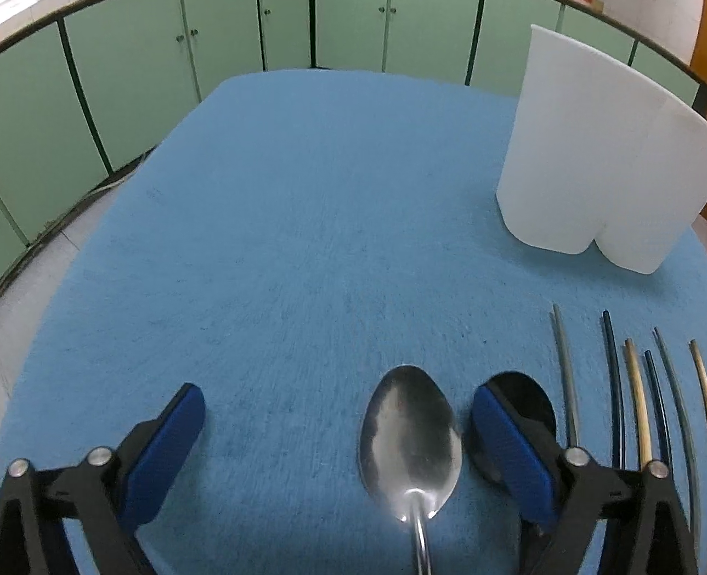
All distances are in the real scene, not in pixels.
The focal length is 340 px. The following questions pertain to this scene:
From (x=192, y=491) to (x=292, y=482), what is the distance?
0.136ft

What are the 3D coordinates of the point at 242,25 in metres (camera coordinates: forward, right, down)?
(1.157, -0.500, -1.224)

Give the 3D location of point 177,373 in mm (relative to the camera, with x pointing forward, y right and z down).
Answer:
(135, -79, 39)

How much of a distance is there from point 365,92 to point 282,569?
39.7cm

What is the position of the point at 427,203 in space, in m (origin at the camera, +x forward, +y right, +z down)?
(0.211, 0.048, -0.054)

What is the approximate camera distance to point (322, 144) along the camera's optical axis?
0.829 feet

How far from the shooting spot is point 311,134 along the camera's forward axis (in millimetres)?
263

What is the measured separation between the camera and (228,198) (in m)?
0.208

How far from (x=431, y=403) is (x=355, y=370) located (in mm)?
37

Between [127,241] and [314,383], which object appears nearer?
[314,383]

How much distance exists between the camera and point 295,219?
7.76 inches

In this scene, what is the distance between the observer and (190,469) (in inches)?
4.34

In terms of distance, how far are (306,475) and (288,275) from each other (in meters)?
0.098

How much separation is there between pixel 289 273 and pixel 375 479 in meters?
0.108

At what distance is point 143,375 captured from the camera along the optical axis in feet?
0.435

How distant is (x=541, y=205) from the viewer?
0.173 meters

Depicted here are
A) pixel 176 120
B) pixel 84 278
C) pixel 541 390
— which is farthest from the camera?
pixel 176 120

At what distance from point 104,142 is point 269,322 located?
1301mm

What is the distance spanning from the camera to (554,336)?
15.5 cm

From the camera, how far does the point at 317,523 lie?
0.102 metres

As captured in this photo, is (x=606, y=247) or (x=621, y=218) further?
(x=606, y=247)

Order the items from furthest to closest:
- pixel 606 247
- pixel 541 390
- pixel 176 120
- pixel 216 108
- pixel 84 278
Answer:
pixel 176 120
pixel 216 108
pixel 606 247
pixel 84 278
pixel 541 390
